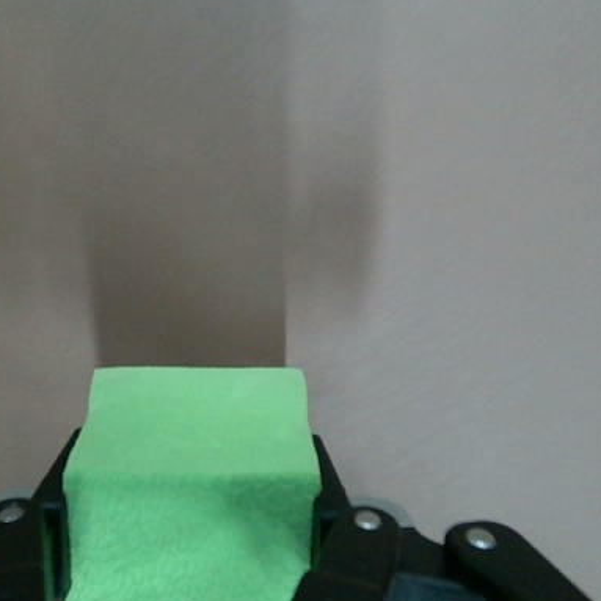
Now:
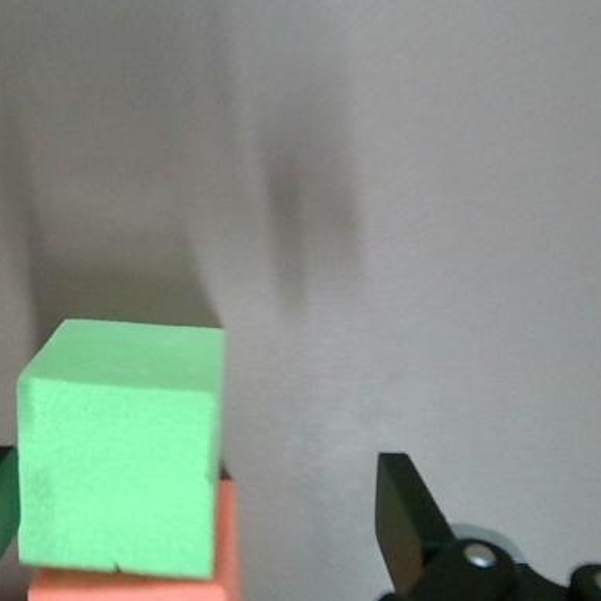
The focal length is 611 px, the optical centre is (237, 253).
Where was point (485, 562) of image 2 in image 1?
on the gripper
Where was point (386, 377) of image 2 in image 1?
hidden
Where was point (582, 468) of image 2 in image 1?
out of view
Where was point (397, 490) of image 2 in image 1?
on the gripper
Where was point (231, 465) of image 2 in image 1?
out of view
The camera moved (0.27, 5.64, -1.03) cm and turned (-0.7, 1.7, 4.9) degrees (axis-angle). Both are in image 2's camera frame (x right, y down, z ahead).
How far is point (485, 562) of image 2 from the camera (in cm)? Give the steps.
Match in image 1: it moves with the camera, so can't triangulate
Estimated depth ≈ 10.2 cm
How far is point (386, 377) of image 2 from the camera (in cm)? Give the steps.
Match in image 1: hidden, so can't triangulate
Estimated depth ≈ 23.3 cm
